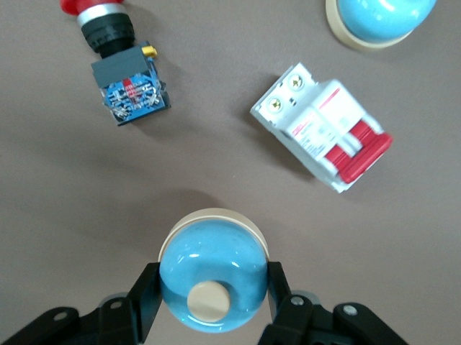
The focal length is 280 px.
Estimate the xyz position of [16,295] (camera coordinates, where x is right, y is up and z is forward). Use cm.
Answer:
(-17.0, -9.7, 21.9)

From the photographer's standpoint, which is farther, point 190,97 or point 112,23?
point 190,97

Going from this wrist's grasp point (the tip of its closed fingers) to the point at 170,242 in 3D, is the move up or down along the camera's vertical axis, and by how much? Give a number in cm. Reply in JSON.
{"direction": "up", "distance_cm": 2.5}

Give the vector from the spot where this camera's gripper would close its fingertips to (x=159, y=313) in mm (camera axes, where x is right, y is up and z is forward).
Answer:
(-50, -58, 68)

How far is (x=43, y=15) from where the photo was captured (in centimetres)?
17.8

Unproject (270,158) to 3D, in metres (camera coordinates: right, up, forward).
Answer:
(0.029, 0.011, 0.208)

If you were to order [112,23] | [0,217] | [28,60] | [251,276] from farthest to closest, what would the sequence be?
[0,217], [28,60], [112,23], [251,276]

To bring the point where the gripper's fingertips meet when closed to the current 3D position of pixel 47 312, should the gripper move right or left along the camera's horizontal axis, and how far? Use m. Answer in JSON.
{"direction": "left", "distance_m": 0.059}

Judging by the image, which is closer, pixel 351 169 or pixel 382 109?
pixel 351 169

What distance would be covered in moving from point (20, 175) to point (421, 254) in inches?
12.69

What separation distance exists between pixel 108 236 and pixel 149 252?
33 mm

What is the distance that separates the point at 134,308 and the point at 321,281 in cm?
16.8

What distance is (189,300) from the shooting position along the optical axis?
0.410 ft

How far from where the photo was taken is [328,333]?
0.334 ft

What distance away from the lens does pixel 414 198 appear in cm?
22.2

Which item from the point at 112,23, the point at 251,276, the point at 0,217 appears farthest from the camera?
the point at 0,217

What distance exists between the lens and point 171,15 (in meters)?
0.18

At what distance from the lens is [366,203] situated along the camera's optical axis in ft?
0.72

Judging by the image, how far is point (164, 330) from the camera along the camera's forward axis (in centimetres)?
23.5

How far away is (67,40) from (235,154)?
136 mm

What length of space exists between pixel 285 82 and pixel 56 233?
0.20m

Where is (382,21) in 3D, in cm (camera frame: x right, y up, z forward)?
(9.0, 9.1, 16.5)

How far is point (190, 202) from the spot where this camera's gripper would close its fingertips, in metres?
0.07

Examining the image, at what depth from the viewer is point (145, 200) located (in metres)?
0.21

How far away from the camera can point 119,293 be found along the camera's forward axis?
0.710 ft

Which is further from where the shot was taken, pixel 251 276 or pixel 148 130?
pixel 148 130

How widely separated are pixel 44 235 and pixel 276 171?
182mm
